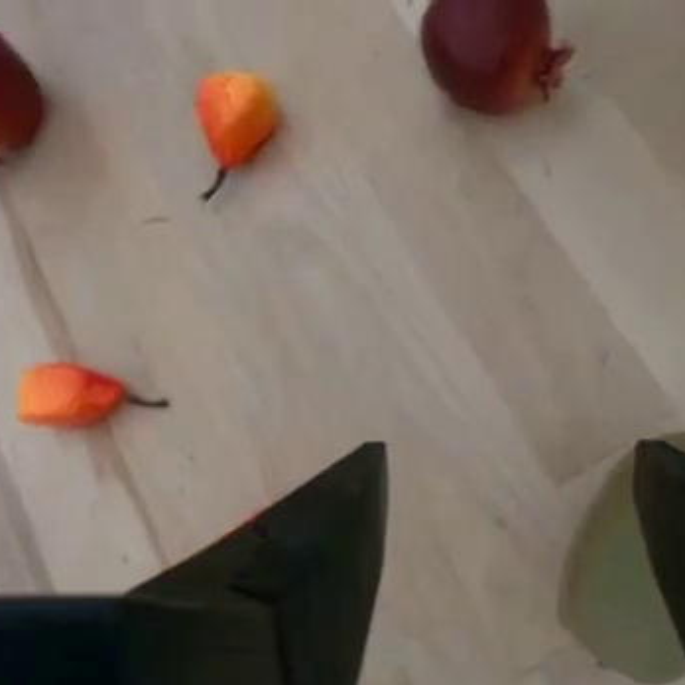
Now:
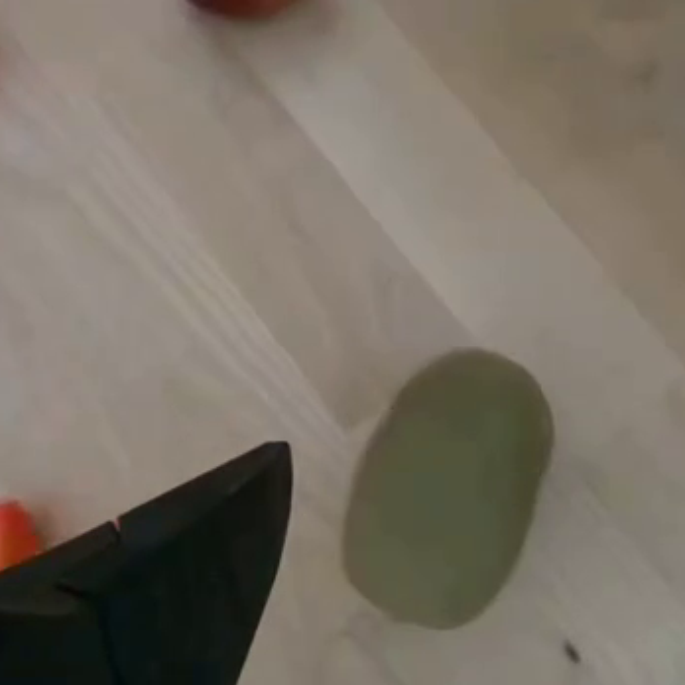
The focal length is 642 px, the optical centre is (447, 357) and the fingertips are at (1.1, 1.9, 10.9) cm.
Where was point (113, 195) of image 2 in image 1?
[373, 262]
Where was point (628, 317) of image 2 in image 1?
out of view
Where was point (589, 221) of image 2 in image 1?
out of view
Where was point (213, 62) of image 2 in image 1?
[463, 152]
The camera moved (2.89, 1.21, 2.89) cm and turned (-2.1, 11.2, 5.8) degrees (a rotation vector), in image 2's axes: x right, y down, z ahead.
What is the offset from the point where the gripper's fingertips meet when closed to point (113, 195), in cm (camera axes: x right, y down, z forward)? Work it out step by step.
Same point in image 1: (373, 262)
Lens distortion: small
With the camera's turn undone = (373, 262) rotated by (2.1, -11.2, -5.8) degrees = (229, 248)
Disparity in x = 229 - 113 = 116 px
Pixels from centre = 229 - 447 = -218 px
Depth = (focal length * move right - pixels from centre * move ahead) / disparity = (642 * 2.89 - (-218) * 2.89) / 116 = (1855.38 - (-630.02)) / 116 = 2485.4 / 116 = 21.4 cm
Right of the camera = (x - centre x) * depth / focal length = (113 - 447) * 21.4 / 642 = -11.1 cm
Down from the camera = (y - centre y) * depth / focal length = (195 - 357) * 21.4 / 642 = -5.4 cm
Offset = (right, down, depth) - fingertips = (-11.1, -5.4, 21.4) - (1.1, 1.9, 10.9) = (-12.2, -7.3, 10.5) cm
Between the fingers? no
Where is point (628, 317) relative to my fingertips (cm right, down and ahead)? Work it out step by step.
Same point in image 1: out of view, so can't triangulate
Depth by eye ≈ 20.1 cm
Right of the camera = (x - centre x) * depth / focal length = (628 - 447) * 20.1 / 642 = 5.7 cm
Down from the camera = (y - centre y) * depth / focal length = (317 - 357) * 20.1 / 642 = -1.3 cm
Offset = (right, down, depth) - fingertips = (5.7, -1.3, 20.1) - (1.1, 1.9, 10.9) = (4.6, -3.2, 9.2) cm
Between the fingers? no
